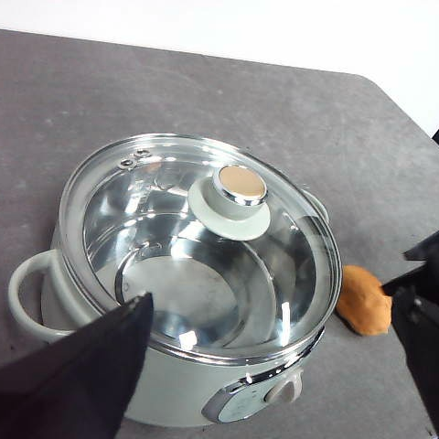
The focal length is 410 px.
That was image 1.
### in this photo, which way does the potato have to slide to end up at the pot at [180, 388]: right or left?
left

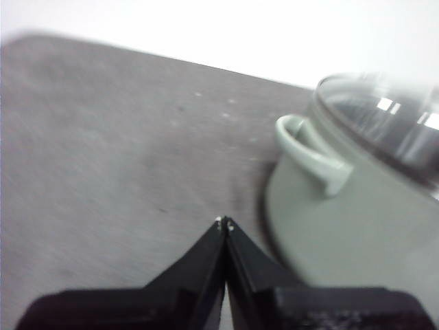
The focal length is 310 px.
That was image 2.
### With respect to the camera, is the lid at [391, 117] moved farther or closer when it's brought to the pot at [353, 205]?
closer

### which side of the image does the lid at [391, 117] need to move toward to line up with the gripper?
left

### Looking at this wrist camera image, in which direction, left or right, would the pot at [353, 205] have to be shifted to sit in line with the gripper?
left

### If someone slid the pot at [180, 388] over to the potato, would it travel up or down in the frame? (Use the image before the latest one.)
up

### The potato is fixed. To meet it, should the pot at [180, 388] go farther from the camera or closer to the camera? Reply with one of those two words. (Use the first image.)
farther

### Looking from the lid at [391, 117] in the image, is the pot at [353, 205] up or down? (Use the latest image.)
down

